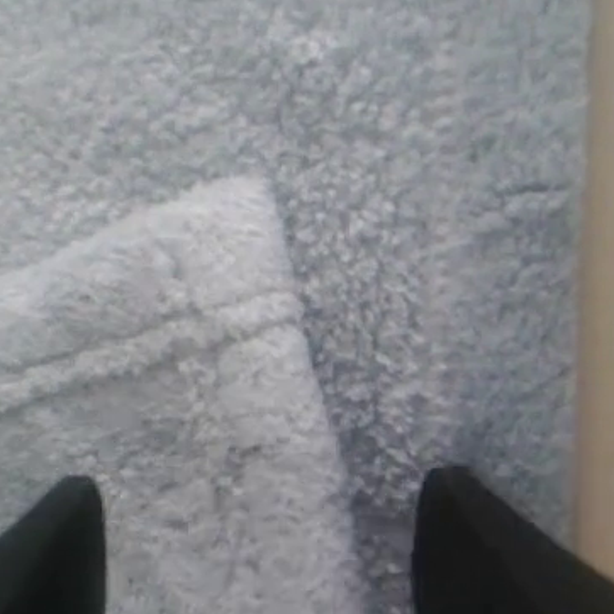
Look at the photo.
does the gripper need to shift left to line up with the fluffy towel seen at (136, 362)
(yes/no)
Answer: Yes
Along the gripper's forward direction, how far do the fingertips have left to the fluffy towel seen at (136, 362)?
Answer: 1.8 cm
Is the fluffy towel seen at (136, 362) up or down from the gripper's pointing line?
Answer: Up
